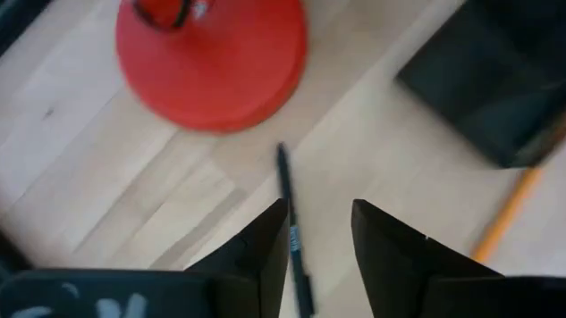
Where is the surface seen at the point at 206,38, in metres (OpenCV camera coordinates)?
(-0.054, -0.084, 0.204)

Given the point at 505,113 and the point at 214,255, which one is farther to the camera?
the point at 505,113

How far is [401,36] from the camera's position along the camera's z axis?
22.5cm

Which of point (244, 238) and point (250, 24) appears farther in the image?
point (250, 24)

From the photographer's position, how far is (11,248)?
0.232m

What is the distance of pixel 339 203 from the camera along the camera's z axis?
220 millimetres

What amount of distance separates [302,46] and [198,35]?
0.243 ft

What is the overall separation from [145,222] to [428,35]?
267 millimetres

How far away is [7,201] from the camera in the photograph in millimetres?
235

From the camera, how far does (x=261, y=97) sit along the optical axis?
20.4 cm

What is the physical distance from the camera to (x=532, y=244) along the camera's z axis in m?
0.210

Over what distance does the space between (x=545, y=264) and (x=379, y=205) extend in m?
0.128

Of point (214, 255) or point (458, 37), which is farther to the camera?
point (458, 37)

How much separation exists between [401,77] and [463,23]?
2.47 inches

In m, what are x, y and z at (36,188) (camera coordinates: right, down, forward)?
(-0.201, 0.024, 0.235)

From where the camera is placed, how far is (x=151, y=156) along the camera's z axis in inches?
9.08

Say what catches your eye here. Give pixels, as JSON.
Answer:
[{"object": "black pen", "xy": [291, 232]}]

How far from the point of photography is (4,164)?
0.778 ft
